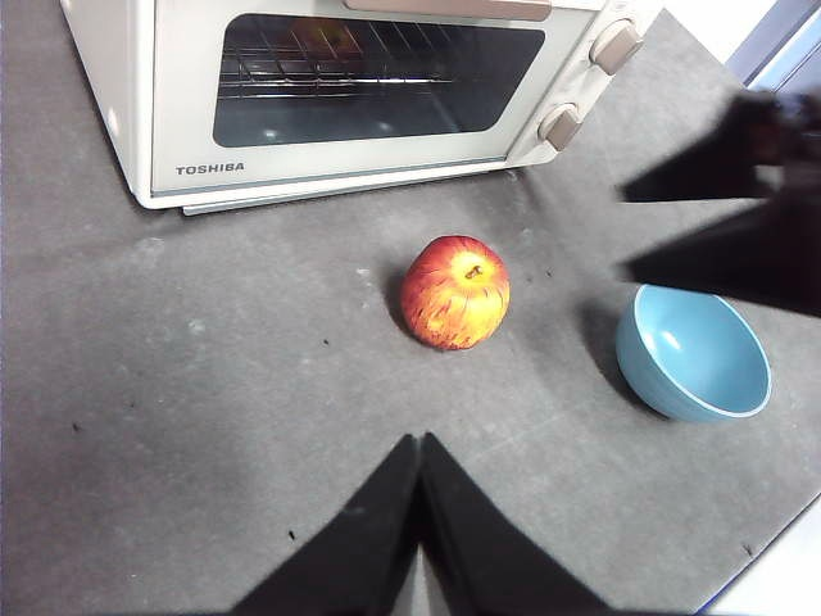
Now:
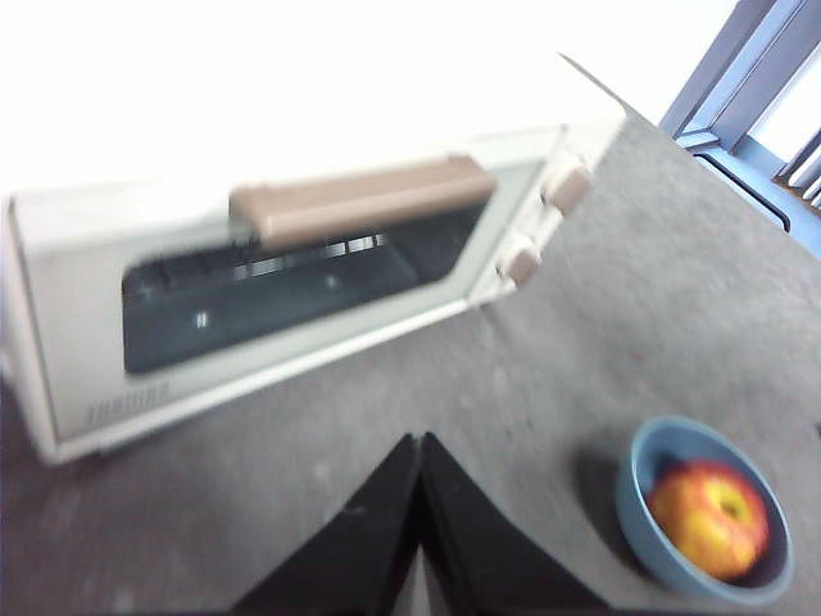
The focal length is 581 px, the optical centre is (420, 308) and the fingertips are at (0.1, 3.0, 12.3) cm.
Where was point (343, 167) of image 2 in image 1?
out of view
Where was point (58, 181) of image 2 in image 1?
out of view
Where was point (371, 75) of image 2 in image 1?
out of view
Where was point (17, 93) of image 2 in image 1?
out of view
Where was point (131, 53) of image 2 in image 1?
out of view
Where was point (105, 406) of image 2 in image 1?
[193, 168]
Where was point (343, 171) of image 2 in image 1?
out of view
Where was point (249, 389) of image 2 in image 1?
[307, 193]
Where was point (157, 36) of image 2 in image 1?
out of view
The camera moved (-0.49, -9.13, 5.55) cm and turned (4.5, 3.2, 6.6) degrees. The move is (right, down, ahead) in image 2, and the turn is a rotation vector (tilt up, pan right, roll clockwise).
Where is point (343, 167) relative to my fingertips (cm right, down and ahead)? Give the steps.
Match in image 1: out of view, so can't triangulate
Depth ≈ 26.2 cm
Right of the camera = (x − centre x) × depth ÷ focal length = (343 − 420) × 26.2 ÷ 581 = -3.5 cm
Down from the camera = (y − centre y) × depth ÷ focal length = (167 − 308) × 26.2 ÷ 581 = -6.4 cm
From the fingertips = (right, down, depth) − fingertips = (-3.5, -6.4, 26.2) − (0.1, 3.0, 12.3) = (-3.6, -9.4, 13.9) cm
If I closed now, would that point be between the fingertips? no
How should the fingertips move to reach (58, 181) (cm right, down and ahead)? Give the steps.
Match in image 1: out of view, so can't triangulate
Depth ≈ 19.0 cm
Right of the camera = (x − centre x) × depth ÷ focal length = (58 − 420) × 19.0 ÷ 581 = -11.8 cm
Down from the camera = (y − centre y) × depth ÷ focal length = (181 − 308) × 19.0 ÷ 581 = -4.2 cm
From the fingertips = (right, down, depth) − fingertips = (-11.8, -4.2, 19.0) − (0.1, 3.0, 12.3) = (-11.9, -7.2, 6.7) cm
If I closed now, would that point be between the fingertips? no
